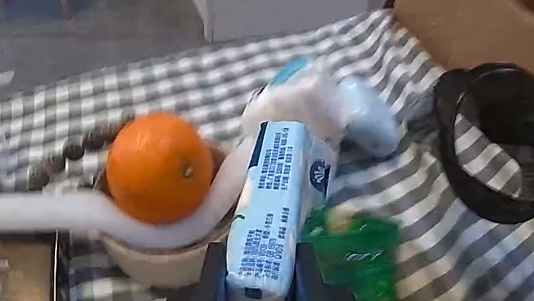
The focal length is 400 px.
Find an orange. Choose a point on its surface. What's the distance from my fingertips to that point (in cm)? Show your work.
Where the fingertips would meet: at (257, 259), depth ≈ 13.1 cm
Orange: at (160, 167), depth ≈ 18.1 cm
Forward = object depth - fingertip depth = 18.1 - 13.1 = 5.0 cm
Right of the fingertips ≈ -4.4 cm
Down from the fingertips ≈ -2.9 cm
Total distance = √(forward² + right² + down²) = √(5.0² + (-4.4)² + (-2.9)²) = 7.3 cm
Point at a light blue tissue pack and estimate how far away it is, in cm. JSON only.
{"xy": [277, 210], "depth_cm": 12.1}
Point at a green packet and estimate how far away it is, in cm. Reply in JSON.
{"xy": [358, 262], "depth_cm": 17.7}
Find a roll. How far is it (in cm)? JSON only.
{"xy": [502, 144], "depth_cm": 14.0}
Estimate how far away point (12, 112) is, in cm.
27.0
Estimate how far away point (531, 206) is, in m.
0.13
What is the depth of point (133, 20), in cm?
144.6
